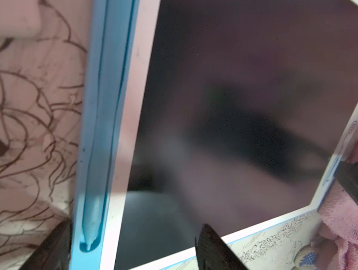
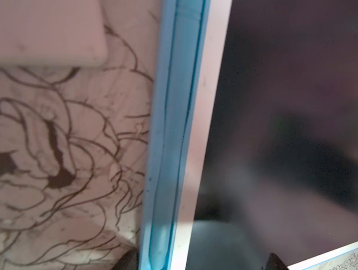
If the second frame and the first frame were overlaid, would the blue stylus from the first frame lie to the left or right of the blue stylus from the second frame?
Left.

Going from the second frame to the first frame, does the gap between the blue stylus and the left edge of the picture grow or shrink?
Shrink.

